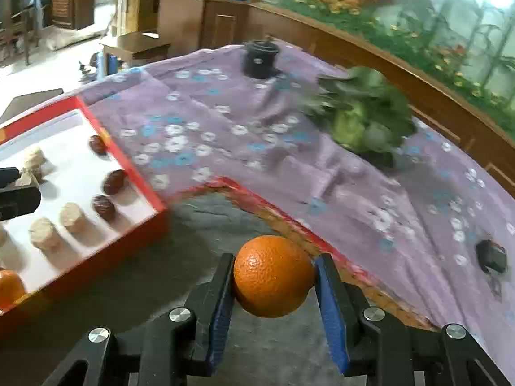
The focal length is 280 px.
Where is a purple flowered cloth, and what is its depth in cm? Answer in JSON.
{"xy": [189, 119], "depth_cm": 35.2}
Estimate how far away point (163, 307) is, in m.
0.183
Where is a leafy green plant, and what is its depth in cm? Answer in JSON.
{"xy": [366, 115], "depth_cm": 34.0}
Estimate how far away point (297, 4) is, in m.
1.135
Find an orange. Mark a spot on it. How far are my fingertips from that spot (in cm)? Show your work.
Where the fingertips would meet: at (273, 268), depth ≈ 12.9 cm
Orange: at (274, 275), depth ≈ 9.8 cm
Forward = object depth - fingertip depth = 9.8 - 12.9 = -3.1 cm
Right of the fingertips ≈ 0.0 cm
Down from the fingertips ≈ -0.6 cm
Total distance = sqrt(forward^2 + right^2 + down^2) = sqrt((-3.1)^2 + 0.0^2 + (-0.6)^2) = 3.2 cm
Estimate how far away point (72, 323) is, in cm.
15.0
